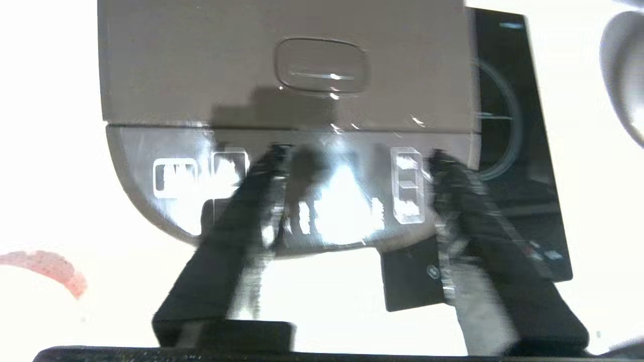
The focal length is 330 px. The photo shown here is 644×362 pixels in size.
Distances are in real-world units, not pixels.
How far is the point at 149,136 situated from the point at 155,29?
58 mm

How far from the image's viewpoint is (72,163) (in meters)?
0.32

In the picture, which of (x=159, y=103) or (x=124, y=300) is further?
(x=124, y=300)

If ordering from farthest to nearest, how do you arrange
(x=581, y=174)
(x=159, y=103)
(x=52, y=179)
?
(x=581, y=174), (x=52, y=179), (x=159, y=103)

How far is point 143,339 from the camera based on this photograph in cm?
31.4

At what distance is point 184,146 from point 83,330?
253 millimetres

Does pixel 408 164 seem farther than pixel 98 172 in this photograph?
No

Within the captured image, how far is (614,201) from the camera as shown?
1.711ft

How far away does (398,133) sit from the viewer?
0.21 m

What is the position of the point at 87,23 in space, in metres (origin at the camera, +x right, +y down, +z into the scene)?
(-0.249, -0.172, 0.344)

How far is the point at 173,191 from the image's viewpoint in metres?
0.17

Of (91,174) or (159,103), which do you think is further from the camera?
(91,174)

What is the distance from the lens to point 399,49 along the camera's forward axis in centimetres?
21.8

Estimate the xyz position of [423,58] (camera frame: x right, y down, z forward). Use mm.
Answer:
(70, -88, 224)

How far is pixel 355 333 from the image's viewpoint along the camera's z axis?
384 millimetres

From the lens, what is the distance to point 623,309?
48.1 cm

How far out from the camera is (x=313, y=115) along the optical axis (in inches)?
7.69

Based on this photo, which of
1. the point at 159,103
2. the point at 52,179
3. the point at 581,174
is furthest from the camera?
the point at 581,174

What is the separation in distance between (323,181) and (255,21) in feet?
0.33

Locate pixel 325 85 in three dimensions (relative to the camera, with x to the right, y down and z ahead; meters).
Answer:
(0.002, -0.061, 0.199)

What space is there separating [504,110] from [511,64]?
0.08 metres

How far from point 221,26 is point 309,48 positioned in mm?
52

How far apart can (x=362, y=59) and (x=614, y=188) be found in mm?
556
